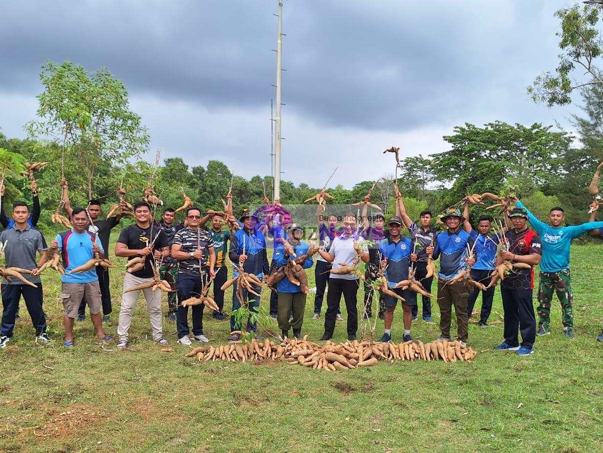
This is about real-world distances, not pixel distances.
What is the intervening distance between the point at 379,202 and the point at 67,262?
4.70 meters

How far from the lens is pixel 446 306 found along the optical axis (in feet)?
20.0

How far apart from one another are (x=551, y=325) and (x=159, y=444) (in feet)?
20.2

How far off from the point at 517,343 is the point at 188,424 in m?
4.37

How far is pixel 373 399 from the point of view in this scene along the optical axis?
4.45 meters

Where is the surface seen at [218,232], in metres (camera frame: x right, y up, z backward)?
(-1.38, -0.11, -7.51)

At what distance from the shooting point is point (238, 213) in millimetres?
17547

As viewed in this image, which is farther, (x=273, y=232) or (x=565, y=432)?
(x=273, y=232)

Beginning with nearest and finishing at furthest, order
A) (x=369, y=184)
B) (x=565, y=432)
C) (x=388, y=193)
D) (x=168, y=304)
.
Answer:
(x=565, y=432), (x=388, y=193), (x=168, y=304), (x=369, y=184)

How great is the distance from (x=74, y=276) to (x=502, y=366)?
556 cm

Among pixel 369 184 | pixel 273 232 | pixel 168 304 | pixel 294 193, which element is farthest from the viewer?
pixel 294 193

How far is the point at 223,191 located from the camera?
30.0 metres

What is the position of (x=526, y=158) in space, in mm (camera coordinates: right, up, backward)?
(14522, 4355, -28396)

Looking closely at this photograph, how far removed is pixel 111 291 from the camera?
1048 centimetres

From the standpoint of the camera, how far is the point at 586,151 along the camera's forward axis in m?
29.3

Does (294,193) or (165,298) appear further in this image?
(294,193)

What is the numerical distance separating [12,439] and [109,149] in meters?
9.01

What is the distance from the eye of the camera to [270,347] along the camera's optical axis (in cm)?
589

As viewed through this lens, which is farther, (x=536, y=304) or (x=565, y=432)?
(x=536, y=304)

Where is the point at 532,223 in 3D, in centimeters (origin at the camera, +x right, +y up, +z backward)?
(347, 4, -661)

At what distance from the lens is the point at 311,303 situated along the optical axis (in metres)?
9.27

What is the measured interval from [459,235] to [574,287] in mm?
6107

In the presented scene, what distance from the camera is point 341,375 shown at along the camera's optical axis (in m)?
5.15
